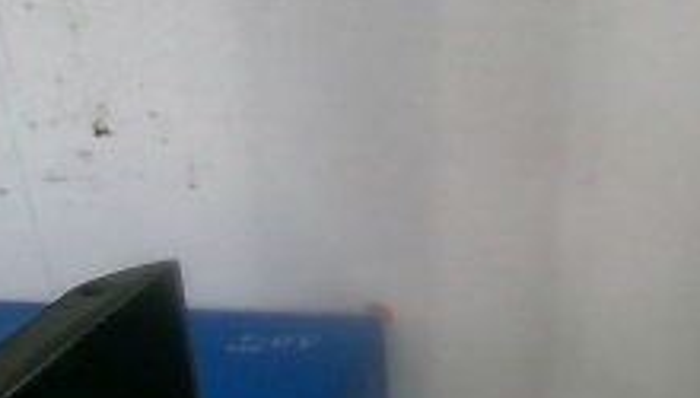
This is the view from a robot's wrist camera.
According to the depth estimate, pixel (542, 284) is 0.27 m from the camera.
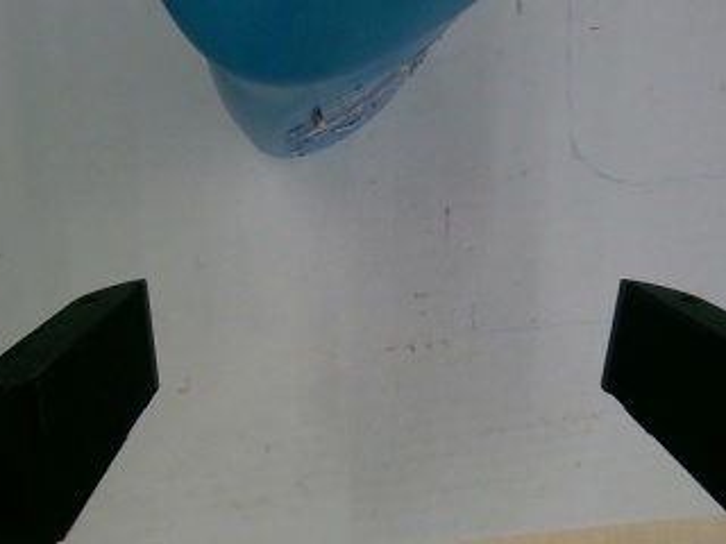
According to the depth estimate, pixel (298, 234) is 0.24 m from the camera.
